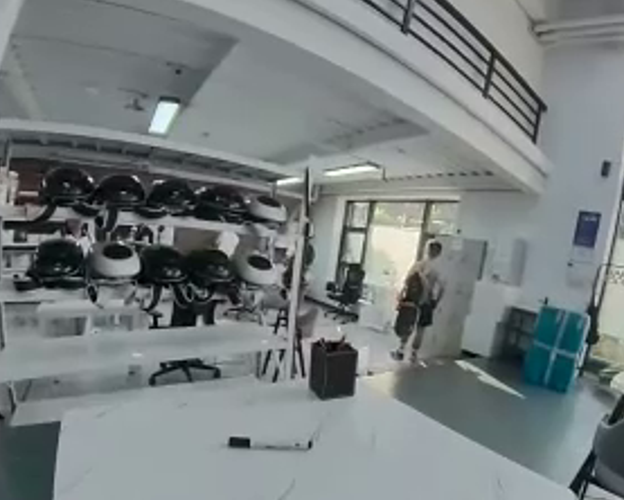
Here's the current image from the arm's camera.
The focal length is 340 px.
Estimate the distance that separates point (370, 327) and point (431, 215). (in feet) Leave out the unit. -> 7.1
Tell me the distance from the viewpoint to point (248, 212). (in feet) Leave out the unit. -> 8.2
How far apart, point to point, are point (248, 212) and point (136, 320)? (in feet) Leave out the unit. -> 4.6
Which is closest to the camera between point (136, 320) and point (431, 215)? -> point (136, 320)
